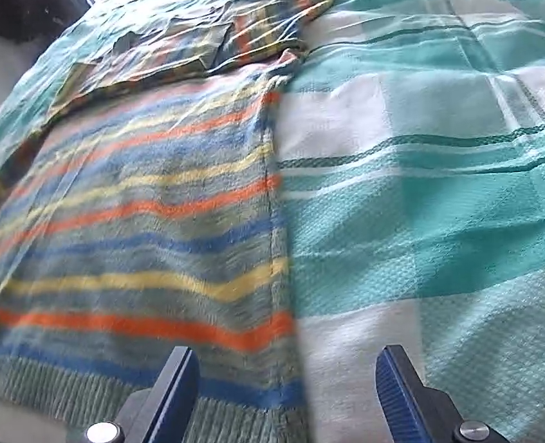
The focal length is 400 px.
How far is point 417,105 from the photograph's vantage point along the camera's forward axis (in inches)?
8.80

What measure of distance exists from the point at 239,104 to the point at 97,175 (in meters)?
0.12

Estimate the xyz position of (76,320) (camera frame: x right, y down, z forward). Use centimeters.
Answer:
(-10.7, 5.2, 19.2)

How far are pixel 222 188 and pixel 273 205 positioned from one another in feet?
0.12

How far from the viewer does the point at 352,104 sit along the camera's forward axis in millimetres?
245

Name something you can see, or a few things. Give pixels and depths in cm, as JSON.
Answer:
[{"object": "striped knit sweater", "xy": [145, 255], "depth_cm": 20.5}, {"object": "bed", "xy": [537, 171], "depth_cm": 15.9}]

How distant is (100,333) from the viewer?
184 millimetres

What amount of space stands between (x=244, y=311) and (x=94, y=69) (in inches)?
19.98

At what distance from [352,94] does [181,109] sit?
0.470 feet

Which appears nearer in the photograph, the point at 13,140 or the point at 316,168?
the point at 316,168

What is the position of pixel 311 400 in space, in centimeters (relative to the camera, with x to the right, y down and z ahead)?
(1.4, 6.7, 13.8)

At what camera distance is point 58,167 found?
1.086ft

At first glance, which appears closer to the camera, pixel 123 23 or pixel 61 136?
pixel 61 136

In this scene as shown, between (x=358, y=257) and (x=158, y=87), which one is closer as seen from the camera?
(x=358, y=257)

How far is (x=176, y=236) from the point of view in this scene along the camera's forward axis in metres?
0.21

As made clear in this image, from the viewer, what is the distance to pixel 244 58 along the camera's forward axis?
0.36 meters

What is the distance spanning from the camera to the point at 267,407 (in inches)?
5.57

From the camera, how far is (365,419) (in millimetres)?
129
